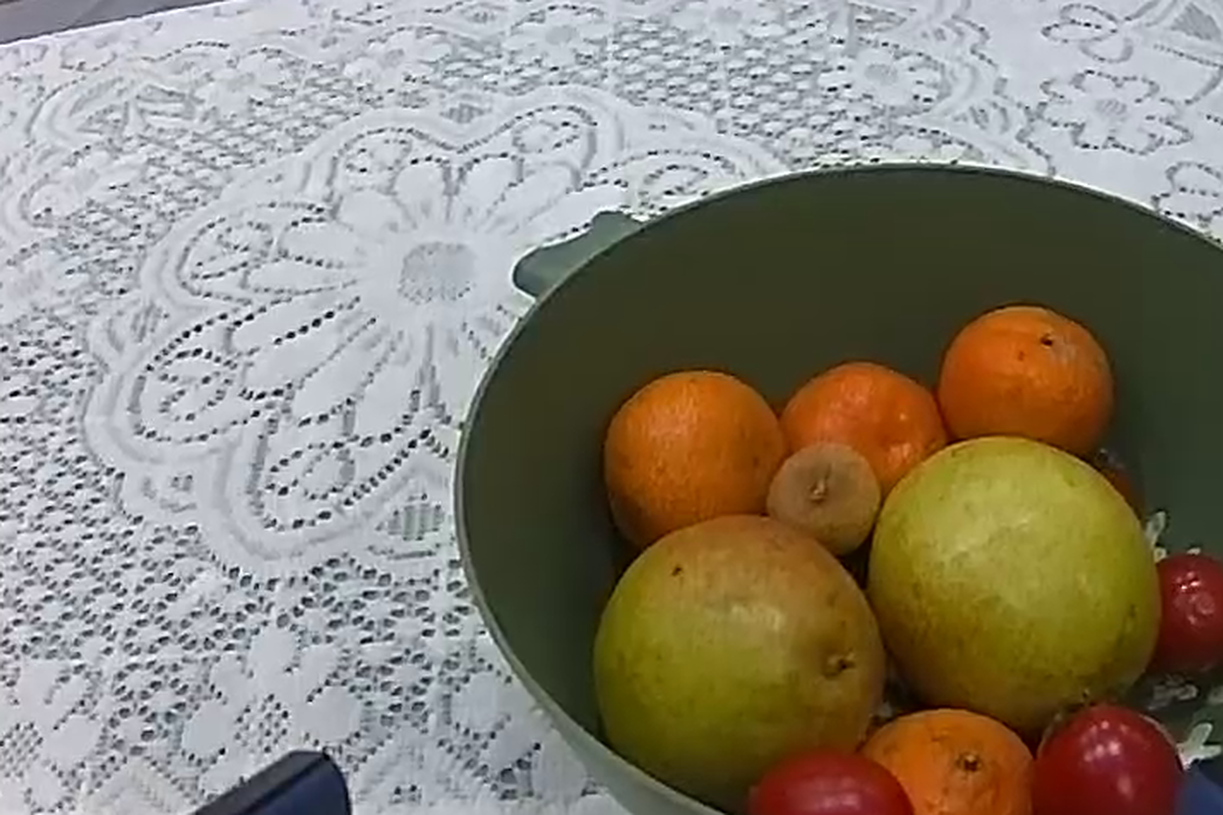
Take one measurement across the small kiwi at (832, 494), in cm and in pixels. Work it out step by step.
Actual size ≈ 2.5 cm
Edges: (782, 465), (875, 519)
Size in the image = √((875 - 782)² + (519 - 465)²) = 108 px
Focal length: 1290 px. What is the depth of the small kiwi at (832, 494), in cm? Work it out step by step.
Depth = focal length × actual size / size in the image = 1290 × 2.5 / 108 = 29.9 cm
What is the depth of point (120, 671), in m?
0.320
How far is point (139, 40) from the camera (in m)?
0.599
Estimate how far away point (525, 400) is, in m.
0.286
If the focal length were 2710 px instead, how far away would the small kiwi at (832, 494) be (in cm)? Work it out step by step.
Depth = focal length × actual size / size in the image = 2710 × 2.5 / 108 = 62.7 cm
